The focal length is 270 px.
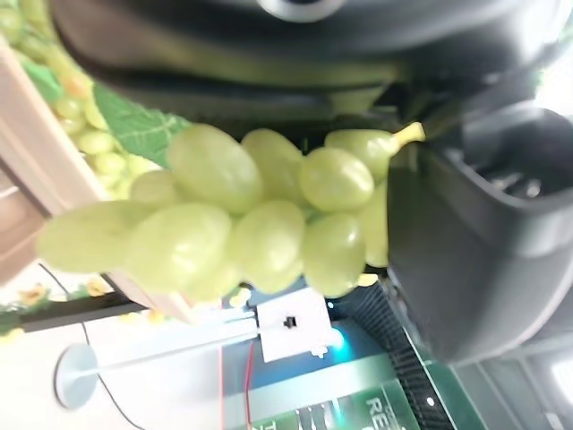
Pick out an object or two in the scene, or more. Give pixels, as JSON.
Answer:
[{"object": "held grapes", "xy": [242, 223]}]

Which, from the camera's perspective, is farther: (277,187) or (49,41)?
(49,41)

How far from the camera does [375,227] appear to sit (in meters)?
0.072

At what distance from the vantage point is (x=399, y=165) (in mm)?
62

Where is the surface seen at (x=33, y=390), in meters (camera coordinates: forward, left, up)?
(0.946, 0.930, -0.581)

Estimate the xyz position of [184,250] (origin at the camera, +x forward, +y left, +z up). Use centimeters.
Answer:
(6.3, 2.6, -0.6)

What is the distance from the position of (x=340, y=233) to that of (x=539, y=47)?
51mm

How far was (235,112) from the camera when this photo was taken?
6.5 centimetres

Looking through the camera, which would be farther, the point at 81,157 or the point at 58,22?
the point at 81,157

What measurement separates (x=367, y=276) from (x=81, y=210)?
8.2 centimetres

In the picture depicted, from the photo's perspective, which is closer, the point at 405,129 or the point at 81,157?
the point at 405,129

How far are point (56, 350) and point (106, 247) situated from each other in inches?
57.18

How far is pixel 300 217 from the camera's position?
7.5 cm

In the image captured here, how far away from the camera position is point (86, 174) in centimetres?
25.9

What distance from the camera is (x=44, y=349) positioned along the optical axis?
102.6 centimetres

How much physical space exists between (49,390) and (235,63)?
147.6 centimetres

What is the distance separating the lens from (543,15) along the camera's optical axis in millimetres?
42

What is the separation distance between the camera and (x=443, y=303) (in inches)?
2.52
